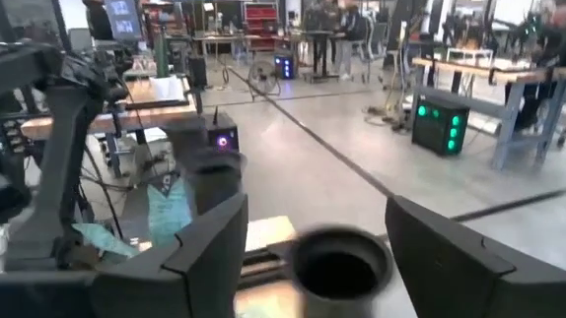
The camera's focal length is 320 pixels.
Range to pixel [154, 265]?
0.2 ft
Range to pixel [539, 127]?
9.8 ft
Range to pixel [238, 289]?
1.8 ft
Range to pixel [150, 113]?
5.3 ft
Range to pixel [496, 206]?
7.6 ft
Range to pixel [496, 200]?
7.8 ft
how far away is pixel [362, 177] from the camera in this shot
9.1 ft
